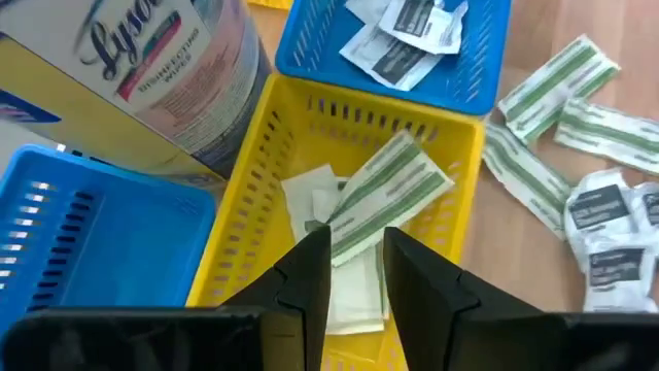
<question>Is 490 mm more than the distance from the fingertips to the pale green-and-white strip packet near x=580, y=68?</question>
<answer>Yes</answer>
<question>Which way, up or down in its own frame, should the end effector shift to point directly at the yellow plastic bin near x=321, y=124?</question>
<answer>Up</answer>
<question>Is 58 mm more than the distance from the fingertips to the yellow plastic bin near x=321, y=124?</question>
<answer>No</answer>
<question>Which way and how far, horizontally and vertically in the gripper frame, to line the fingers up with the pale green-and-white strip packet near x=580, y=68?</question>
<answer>Right by 159 mm, up by 56 mm</answer>
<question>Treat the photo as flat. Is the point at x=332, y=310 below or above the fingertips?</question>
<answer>Below</answer>
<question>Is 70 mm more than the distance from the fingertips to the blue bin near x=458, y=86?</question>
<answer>No</answer>
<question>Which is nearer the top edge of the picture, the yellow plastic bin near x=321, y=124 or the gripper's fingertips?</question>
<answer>The yellow plastic bin near x=321, y=124</answer>
